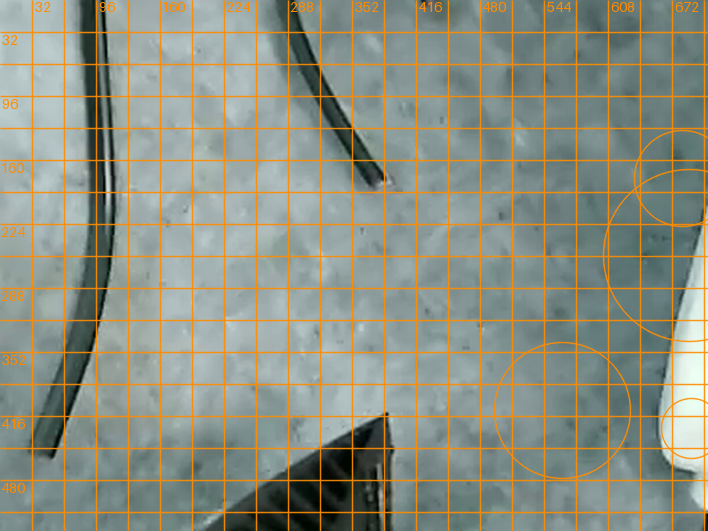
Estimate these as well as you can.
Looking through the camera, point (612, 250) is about fifteen centimetres away.
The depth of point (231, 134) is seventeen centimetres.
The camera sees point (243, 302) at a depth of seventeen centimetres.
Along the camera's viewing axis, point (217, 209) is seventeen centimetres out.
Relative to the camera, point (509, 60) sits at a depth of sixteen centimetres.
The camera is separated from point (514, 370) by sixteen centimetres.
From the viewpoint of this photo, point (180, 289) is eighteen centimetres away.
